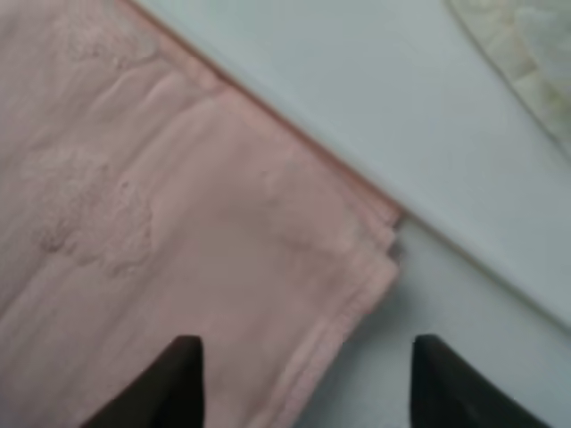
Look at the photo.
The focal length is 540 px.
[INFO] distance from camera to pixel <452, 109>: 21 cm.
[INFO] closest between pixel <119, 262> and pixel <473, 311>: Pixel <119, 262>.
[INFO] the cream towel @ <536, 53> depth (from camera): 21 cm.
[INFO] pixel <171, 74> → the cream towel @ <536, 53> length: 14 cm.
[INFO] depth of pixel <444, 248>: 20 cm.
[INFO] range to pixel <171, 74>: 18 cm.
